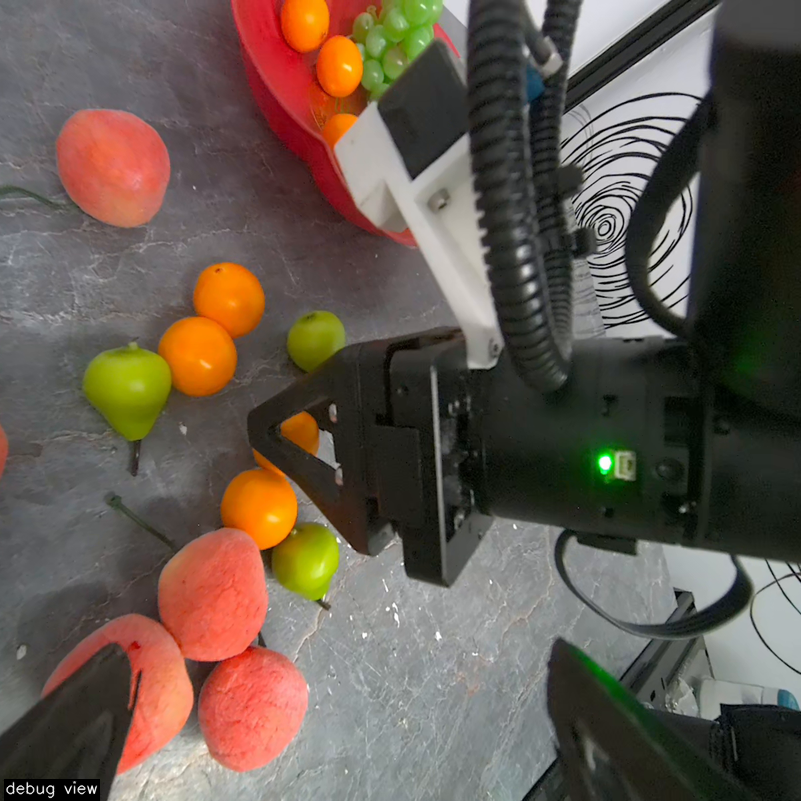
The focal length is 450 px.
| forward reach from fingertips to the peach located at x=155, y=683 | 1 inch |
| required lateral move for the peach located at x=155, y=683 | left |
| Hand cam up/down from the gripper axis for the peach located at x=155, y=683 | down |
